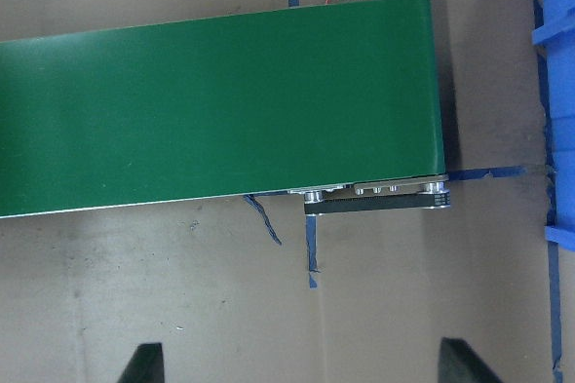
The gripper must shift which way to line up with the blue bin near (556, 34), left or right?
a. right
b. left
a
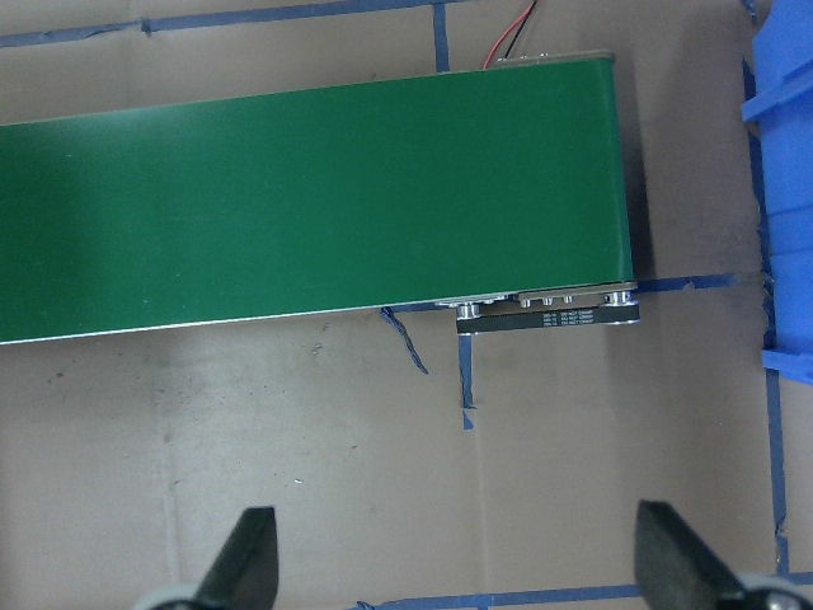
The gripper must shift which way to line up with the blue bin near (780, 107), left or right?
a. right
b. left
a
